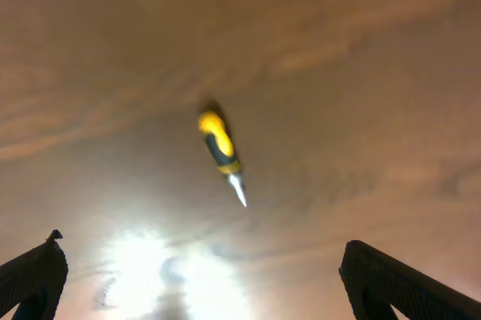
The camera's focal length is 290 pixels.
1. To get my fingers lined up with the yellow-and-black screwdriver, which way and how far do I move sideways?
0.3 in to the right.
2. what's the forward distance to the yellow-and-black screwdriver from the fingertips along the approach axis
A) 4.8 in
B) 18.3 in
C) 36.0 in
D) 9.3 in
D
